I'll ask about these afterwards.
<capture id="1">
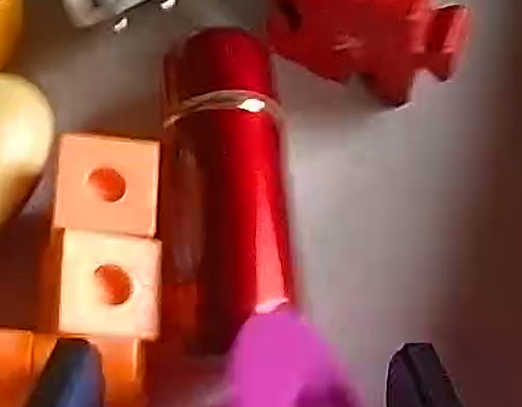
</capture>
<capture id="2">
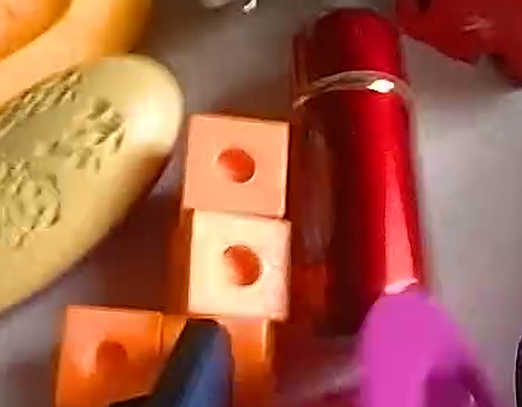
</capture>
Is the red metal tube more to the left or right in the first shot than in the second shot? left
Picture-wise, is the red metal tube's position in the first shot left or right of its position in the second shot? left
